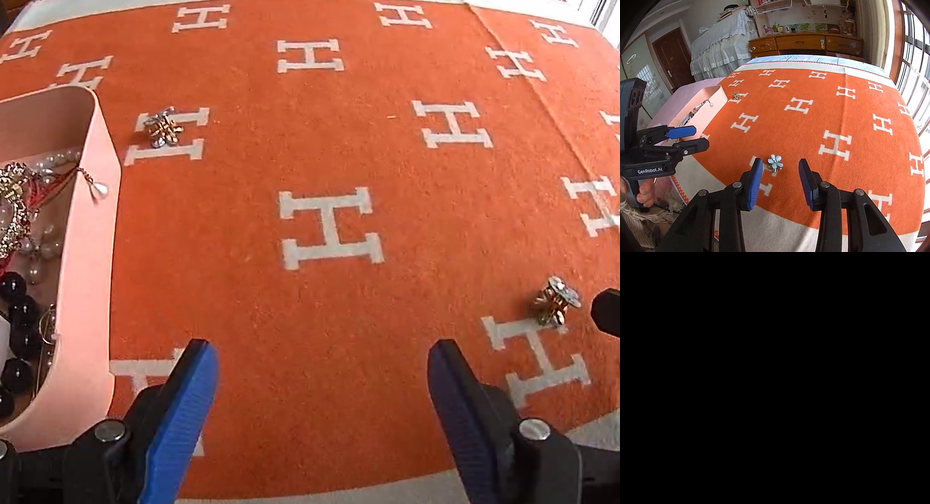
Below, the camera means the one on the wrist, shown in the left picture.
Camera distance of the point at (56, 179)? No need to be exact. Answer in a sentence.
Its depth is about 0.21 meters.

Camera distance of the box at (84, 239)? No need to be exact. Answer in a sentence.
Its depth is about 0.16 meters.

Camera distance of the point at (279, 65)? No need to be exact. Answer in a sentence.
Its depth is about 0.27 meters.

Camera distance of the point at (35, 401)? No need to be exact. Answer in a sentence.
Its depth is about 0.11 meters.

